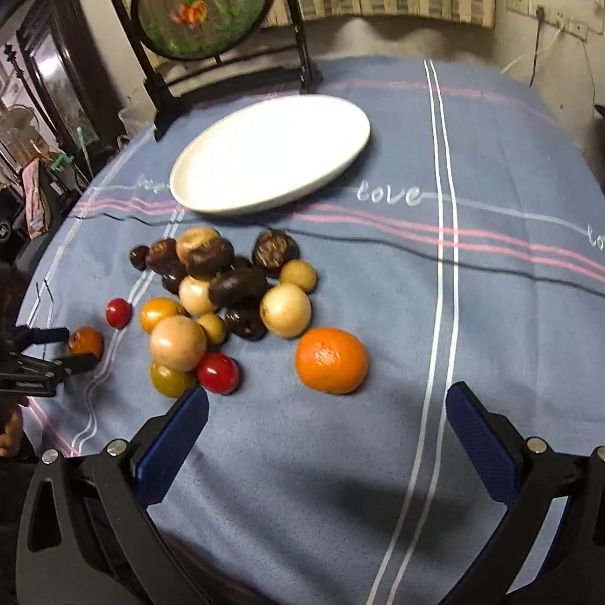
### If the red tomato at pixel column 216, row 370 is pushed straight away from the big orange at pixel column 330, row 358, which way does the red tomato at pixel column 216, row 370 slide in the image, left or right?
left

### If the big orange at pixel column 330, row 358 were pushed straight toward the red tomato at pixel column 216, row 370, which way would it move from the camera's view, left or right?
left

